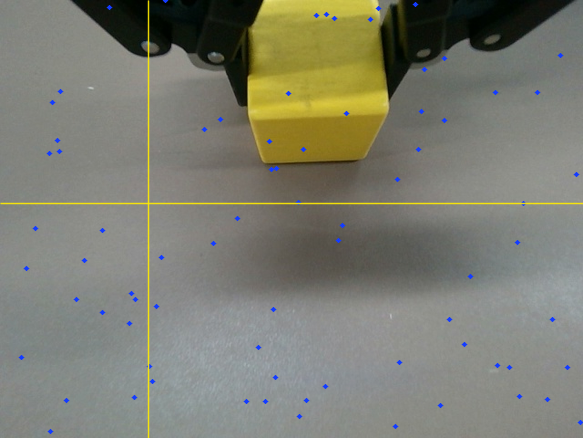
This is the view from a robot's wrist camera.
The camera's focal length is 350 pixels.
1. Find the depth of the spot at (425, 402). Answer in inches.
roughly 5.6 inches
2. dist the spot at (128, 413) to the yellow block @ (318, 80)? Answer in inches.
roughly 5.9 inches
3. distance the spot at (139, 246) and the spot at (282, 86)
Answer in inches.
roughly 3.7 inches
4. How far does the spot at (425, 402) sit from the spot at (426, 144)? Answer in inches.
roughly 4.5 inches
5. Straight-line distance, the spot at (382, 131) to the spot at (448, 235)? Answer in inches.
roughly 2.3 inches
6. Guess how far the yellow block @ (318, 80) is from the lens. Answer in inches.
roughly 5.0 inches
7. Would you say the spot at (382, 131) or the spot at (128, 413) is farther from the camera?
the spot at (382, 131)
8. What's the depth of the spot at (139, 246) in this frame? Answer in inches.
roughly 6.2 inches
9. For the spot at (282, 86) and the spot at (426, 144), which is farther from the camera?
the spot at (426, 144)
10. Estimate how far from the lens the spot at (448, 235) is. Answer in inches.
roughly 6.3 inches
